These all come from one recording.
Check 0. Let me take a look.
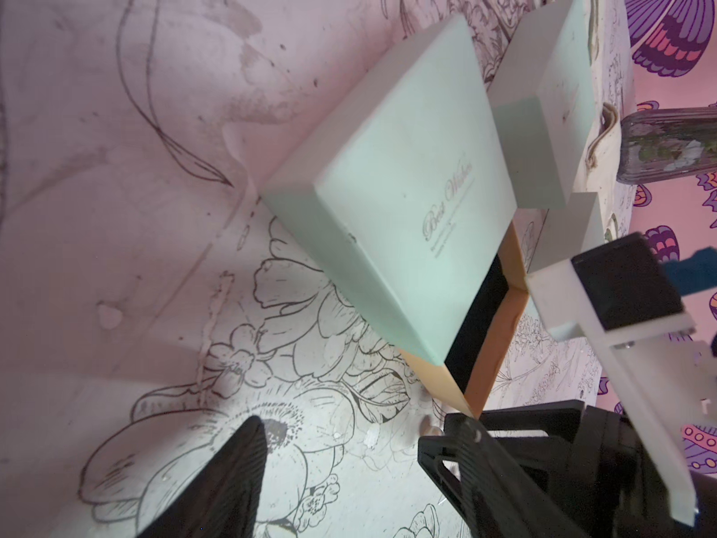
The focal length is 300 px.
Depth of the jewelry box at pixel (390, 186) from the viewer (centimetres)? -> 9.5 centimeters
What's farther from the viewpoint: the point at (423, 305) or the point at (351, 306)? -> The point at (351, 306)
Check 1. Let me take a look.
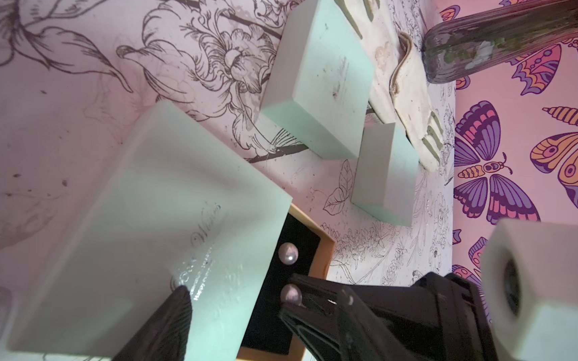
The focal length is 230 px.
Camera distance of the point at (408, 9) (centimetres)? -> 39.6 centimeters
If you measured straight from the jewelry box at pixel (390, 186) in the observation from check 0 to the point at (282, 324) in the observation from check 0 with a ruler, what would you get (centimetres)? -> 6.3 centimeters
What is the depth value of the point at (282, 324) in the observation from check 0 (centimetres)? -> 11.7 centimeters
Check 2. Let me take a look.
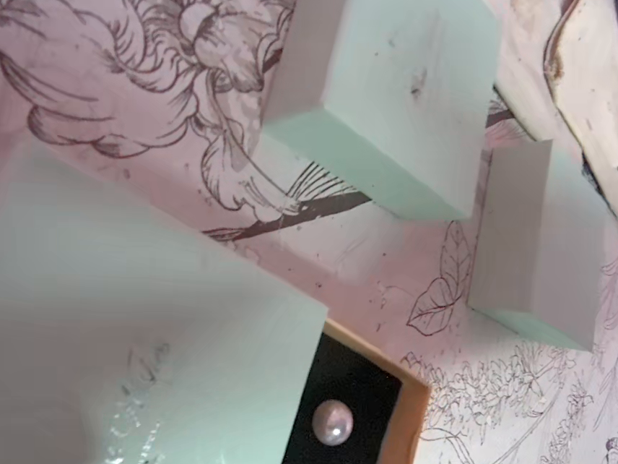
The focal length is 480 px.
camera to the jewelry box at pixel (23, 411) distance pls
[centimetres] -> 10.0 centimeters
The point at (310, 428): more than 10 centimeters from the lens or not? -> Yes
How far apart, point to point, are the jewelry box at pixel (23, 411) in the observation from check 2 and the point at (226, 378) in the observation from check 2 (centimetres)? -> 4.5 centimeters
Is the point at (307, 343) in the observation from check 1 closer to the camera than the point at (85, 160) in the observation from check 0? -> No
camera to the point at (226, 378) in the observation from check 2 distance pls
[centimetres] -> 12.8 centimeters
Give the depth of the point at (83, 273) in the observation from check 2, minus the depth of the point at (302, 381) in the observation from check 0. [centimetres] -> -2.0 centimeters
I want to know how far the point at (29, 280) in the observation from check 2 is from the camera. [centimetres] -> 10.1 centimeters
